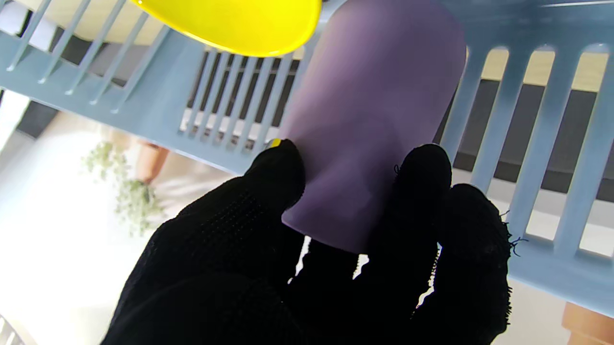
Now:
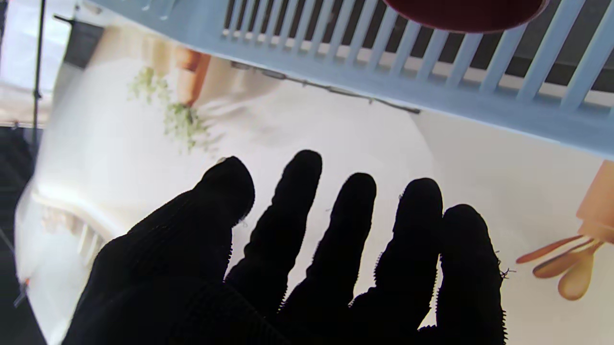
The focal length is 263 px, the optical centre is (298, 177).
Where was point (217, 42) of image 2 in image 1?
[174, 136]
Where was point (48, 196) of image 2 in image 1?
out of view
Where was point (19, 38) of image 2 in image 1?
out of view
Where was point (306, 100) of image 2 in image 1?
hidden
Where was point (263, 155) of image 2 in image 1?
hidden
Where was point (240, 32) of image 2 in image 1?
[198, 128]
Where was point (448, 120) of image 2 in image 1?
hidden
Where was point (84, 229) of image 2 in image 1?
[0, 325]
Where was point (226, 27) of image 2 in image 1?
[184, 122]
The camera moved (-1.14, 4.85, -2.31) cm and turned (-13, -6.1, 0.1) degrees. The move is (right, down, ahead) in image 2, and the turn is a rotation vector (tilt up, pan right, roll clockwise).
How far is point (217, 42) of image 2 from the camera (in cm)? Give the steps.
Match in image 1: (174, 136)
Lens distortion: small
Corrected for the turn = (174, 136) rotated by (13, 6.1, -0.1) degrees = (200, 75)
Shift in y = 75 − 42 = 33 px
Pixels from centre = 75 − 177 = -102 px
Depth = (focal length × move down − pixels from centre × move ahead) ÷ shift = (263 × 4.85 − (-102) × (-2.31)) ÷ 33 = (1275.55 − 235.62) ÷ 33 = 1039.93 ÷ 33 = 31.5 cm
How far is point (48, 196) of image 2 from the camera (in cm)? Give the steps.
Match in image 1: out of view, so can't triangulate
Depth by eye ≈ 84.8 cm
